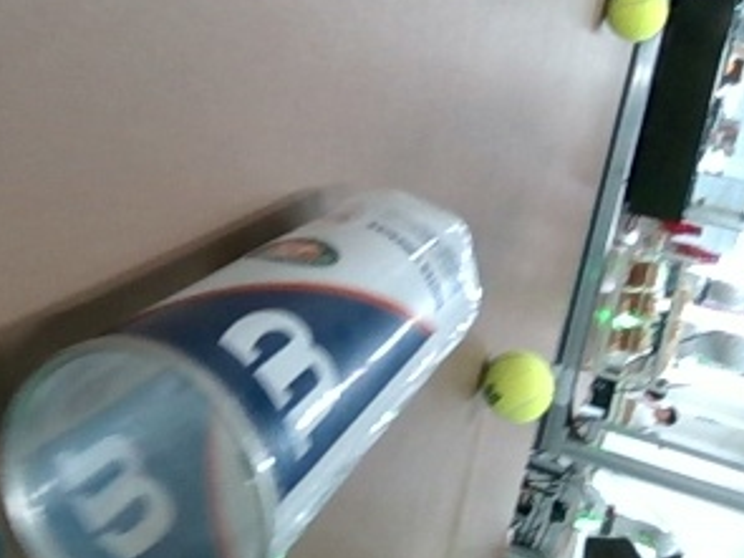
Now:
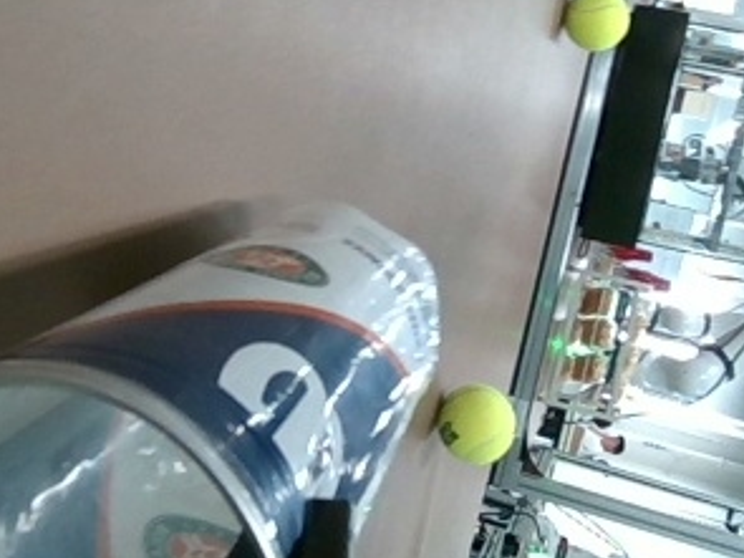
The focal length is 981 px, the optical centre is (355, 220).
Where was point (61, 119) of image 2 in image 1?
[200, 152]
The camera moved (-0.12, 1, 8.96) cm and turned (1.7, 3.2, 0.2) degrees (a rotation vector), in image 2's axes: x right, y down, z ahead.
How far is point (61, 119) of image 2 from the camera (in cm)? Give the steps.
In image 1: (200, 152)
Lens distortion: small
With the camera's turn undone = (200, 152) rotated by (-1.7, -3.2, -0.2) degrees = (143, 181)
Disparity in x = 143 - 61 = 82 px
Pixels from centre = 143 - 355 = -212 px
Depth = (focal length * move right - pixels from centre * move ahead) / disparity = (981 * (-0.12) - (-212) * 8.96) / 82 = (-117.72 - (-1899.52)) / 82 = 1781.8 / 82 = 21.7 cm
